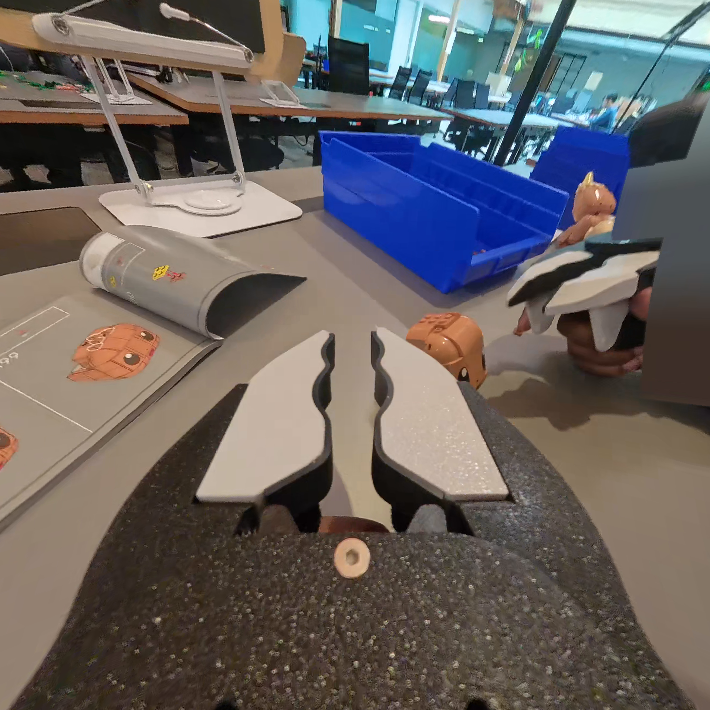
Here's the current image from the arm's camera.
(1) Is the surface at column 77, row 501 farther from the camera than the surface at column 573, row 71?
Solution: No
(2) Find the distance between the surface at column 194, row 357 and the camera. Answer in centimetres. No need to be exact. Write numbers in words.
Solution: Twenty-two centimetres
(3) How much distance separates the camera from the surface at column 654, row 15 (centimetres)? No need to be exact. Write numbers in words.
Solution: Four hundred two centimetres
